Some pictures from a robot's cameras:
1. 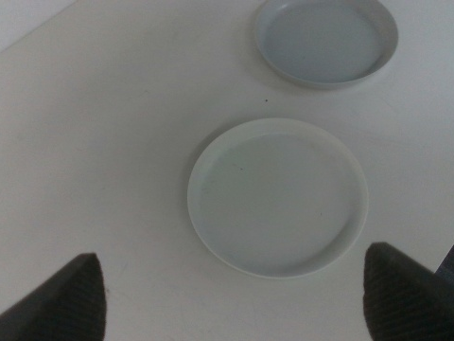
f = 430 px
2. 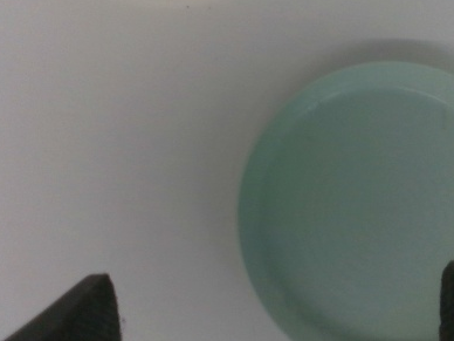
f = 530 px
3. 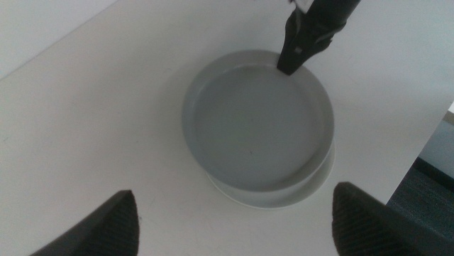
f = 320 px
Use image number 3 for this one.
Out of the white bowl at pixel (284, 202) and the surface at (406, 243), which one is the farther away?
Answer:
the white bowl at pixel (284, 202)
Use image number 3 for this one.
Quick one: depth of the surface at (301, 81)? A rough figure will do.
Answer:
around 50 centimetres
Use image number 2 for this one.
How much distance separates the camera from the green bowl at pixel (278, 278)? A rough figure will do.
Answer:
around 32 centimetres
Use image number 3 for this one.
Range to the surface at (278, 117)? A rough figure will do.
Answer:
around 48 centimetres
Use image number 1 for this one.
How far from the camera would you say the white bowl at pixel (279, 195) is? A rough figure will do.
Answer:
around 47 centimetres
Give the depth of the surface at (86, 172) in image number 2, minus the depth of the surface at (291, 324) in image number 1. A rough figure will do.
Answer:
-7 centimetres
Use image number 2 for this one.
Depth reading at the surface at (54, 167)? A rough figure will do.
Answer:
around 34 centimetres
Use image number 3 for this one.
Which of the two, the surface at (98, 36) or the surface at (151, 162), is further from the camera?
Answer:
the surface at (98, 36)
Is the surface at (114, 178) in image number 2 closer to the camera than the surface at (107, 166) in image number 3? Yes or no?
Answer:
yes
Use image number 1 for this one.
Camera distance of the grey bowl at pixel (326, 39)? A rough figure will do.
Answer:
around 61 centimetres
